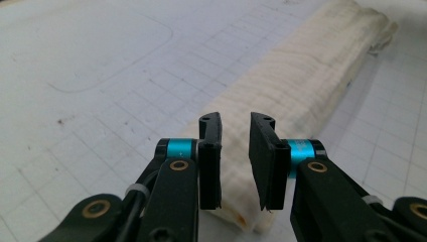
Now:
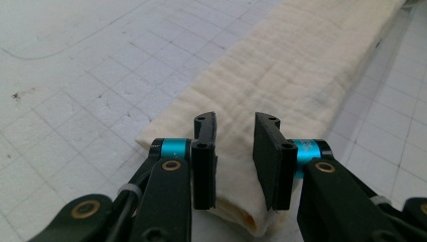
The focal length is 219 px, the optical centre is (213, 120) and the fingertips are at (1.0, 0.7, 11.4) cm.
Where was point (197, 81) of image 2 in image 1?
[204, 111]
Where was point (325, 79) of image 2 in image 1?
[304, 108]
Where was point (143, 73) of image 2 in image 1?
[160, 104]
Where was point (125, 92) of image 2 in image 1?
[146, 120]
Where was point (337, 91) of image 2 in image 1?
[311, 120]
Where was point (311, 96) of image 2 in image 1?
[293, 120]
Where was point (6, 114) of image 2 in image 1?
[53, 136]
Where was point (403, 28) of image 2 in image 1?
[372, 71]
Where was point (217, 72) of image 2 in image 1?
[220, 102]
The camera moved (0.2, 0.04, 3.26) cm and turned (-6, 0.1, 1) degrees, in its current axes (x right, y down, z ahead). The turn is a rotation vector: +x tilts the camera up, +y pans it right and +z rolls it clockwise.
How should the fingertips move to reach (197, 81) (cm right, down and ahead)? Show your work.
Match in image 1: (204, 111)
Lens distortion: small
With the camera's turn undone = (204, 111) rotated by (6, -0.1, -1) degrees = (203, 88)
Parallax in y = 88 - 81 = 7 px, too small to triangulate
Estimated depth ≈ 12.7 cm
Right of the camera = (x - centre x) · depth / focal length = (197 - 213) · 12.7 / 219 = -0.9 cm
Down from the camera = (y - centre y) · depth / focal length = (81 - 120) · 12.7 / 219 = -2.3 cm
Offset = (right, down, depth) - fingertips = (-0.9, -2.3, 12.7) - (1.0, 0.7, 11.4) = (-1.9, -3.0, 1.3) cm
Would closing now pinch that exact spot? no
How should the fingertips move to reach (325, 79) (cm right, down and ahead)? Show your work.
Match in image 1: (304, 108)
Lens distortion: small
With the camera's turn undone = (304, 108) rotated by (6, -0.1, -1) degrees = (304, 83)
Parallax in x = 304 - 325 = -21 px
Pixels from centre = 304 - 213 = 91 px
Depth = (focal length · move right - pixels from centre · move ahead) / parallax = (219 · 0.2 - 91 · 3.26) / (-21) = (43.8 - 296.66) / (-21) = -252.86 / (-21) = 12.0 cm
Right of the camera = (x - centre x) · depth / focal length = (325 - 213) · 12.0 / 219 = 6.1 cm
Down from the camera = (y - centre y) · depth / focal length = (79 - 120) · 12.0 / 219 = -2.2 cm
Offset = (right, down, depth) - fingertips = (6.1, -2.2, 12.0) - (1.0, 0.7, 11.4) = (5.1, -2.9, 0.6) cm
Would closing now pinch that exact spot? no
